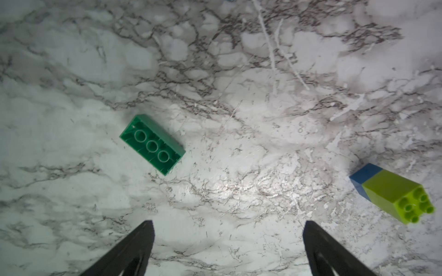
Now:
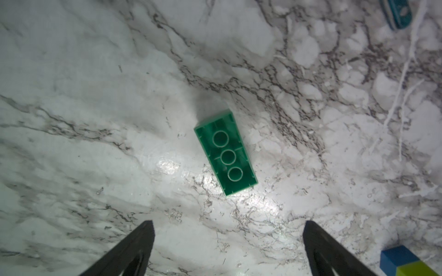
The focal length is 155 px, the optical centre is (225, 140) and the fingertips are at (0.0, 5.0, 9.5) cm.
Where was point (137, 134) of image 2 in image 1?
[100, 158]
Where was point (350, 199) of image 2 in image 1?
[283, 140]
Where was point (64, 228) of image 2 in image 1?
[85, 244]
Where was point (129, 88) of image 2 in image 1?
[81, 130]
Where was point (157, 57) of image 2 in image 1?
[89, 103]
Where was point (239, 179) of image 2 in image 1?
[168, 158]
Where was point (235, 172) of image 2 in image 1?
[164, 155]
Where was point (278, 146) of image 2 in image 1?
[196, 123]
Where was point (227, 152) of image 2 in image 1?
[150, 143]
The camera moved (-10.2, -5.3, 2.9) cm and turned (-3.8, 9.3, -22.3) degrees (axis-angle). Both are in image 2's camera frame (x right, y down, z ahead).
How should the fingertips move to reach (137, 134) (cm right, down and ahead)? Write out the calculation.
In image 1: (100, 158)
Lens distortion: small
Without the rotation = (100, 158) rotated by (3.8, -9.3, 22.3) degrees = (57, 88)
Parallax in x = 57 − 137 = -80 px
Pixels from centre = 57 − 225 = -168 px
Depth = (focal length × move right − pixels from centre × move ahead) ÷ parallax = (155 × (-10.2) − (-168) × 2.9) ÷ (-80) = (-1581 − (-487.2)) ÷ (-80) = -1093.8 ÷ (-80) = 13.7 cm
Right of the camera = (x − centre x) × depth ÷ focal length = (137 − 225) × 13.7 ÷ 155 = -7.8 cm
Down from the camera = (y − centre y) × depth ÷ focal length = (134 − 140) × 13.7 ÷ 155 = -0.5 cm
Offset = (right, down, depth) − fingertips = (-7.8, -0.5, 13.7) − (0.0, 5.0, 9.5) = (-7.8, -5.5, 4.2) cm
Would closing now pinch that exact spot? no
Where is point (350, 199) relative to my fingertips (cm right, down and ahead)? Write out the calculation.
In image 1: (283, 140)
Lens distortion: small
Without the rotation = (283, 140) rotated by (3.8, -9.3, 22.3) degrees = (254, 146)
Parallax in x = 254 − 350 = -96 px
Pixels from centre = 254 − 225 = 29 px
Depth = (focal length × move right − pixels from centre × move ahead) ÷ parallax = (155 × (-10.2) − 29 × 2.9) ÷ (-96) = (-1581 − 84.1) ÷ (-96) = -1665.1 ÷ (-96) = 17.3 cm
Right of the camera ≈ 13.9 cm
Down from the camera ≈ 6.1 cm
Offset = (right, down, depth) − fingertips = (13.9, 6.1, 17.3) − (0.0, 5.0, 9.5) = (13.9, 1.1, 7.8) cm
Would closing now pinch that exact spot? no
